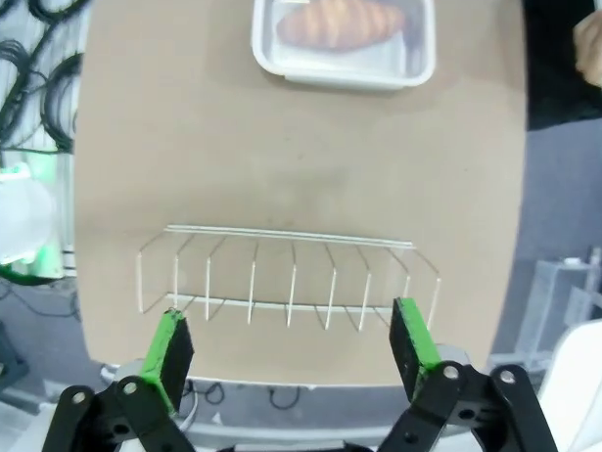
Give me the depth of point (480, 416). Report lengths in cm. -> It's roughly 8.5 cm from the lens.
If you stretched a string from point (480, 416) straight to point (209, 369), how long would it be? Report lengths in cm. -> 41.7 cm or so.
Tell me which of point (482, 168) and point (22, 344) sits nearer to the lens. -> It's point (482, 168).
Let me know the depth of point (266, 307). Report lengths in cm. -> I'd estimate 42.7 cm.
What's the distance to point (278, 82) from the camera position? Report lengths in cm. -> Roughly 39.8 cm.
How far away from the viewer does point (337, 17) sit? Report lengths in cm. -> About 33.3 cm from the camera.
